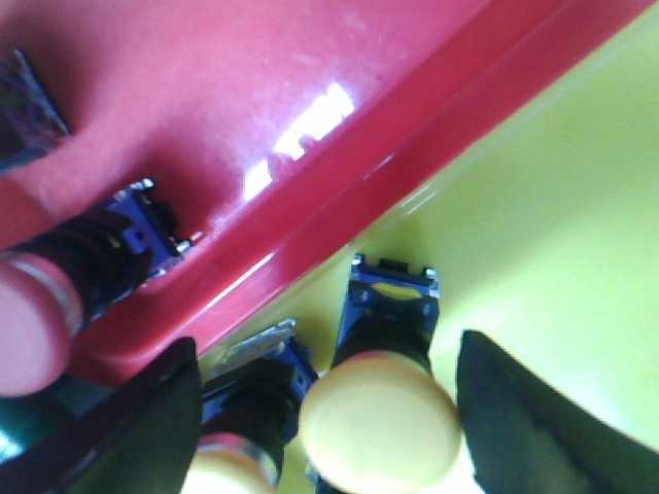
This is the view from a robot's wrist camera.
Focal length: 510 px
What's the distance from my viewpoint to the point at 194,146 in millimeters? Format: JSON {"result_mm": 176}
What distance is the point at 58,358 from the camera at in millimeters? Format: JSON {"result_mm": 122}
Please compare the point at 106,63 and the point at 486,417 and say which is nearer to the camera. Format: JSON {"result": "point at 486,417"}
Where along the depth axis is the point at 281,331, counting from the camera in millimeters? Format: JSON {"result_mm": 192}
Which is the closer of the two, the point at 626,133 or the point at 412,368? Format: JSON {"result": "point at 412,368"}
